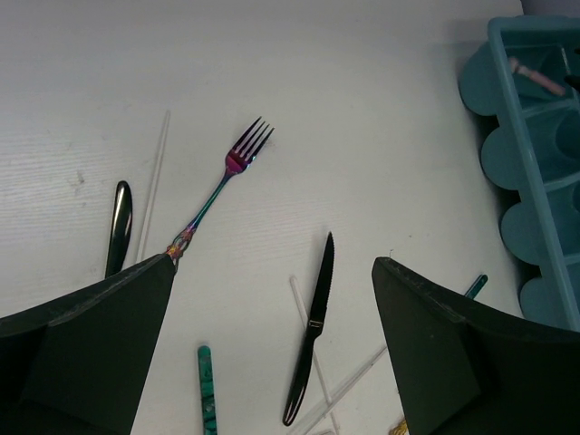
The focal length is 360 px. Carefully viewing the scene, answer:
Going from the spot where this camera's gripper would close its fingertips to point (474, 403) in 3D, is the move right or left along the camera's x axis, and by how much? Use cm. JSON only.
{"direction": "right", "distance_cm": 4.4}

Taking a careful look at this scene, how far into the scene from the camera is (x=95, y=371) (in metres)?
0.091

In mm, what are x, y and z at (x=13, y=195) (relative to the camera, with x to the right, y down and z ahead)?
(-232, -23, 297)

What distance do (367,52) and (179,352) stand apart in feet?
1.482

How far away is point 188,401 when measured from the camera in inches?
13.37

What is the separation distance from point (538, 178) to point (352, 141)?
26.6 cm

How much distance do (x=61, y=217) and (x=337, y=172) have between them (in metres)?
0.303

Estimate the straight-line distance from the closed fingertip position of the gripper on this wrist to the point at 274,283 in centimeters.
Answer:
24.9

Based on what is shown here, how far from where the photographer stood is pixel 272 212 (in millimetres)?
401

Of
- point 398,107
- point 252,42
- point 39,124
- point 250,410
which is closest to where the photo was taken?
point 39,124

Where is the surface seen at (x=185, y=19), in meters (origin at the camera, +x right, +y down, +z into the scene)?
(-0.110, -0.222, 0.382)

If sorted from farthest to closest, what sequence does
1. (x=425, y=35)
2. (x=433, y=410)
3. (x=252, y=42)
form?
(x=425, y=35) > (x=252, y=42) > (x=433, y=410)

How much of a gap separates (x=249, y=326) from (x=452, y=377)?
0.312m

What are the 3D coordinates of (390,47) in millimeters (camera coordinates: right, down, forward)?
(152, -257, 515)

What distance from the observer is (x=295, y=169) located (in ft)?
1.383

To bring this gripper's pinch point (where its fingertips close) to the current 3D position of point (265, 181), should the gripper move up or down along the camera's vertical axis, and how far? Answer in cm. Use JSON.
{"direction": "up", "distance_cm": 6.4}

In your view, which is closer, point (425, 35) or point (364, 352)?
point (364, 352)

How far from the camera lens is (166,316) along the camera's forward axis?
339 mm

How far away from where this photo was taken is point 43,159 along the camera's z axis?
0.309 m

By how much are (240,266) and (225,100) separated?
0.184m

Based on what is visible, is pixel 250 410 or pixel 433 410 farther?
pixel 250 410

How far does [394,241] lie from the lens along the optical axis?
0.476m

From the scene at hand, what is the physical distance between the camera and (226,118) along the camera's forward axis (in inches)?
15.34

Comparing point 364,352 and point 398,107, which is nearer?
point 364,352

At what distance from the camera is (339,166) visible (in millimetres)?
450

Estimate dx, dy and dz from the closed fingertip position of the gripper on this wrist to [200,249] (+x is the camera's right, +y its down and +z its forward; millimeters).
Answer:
(-82, 10, 212)

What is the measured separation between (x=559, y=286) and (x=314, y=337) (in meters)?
0.366
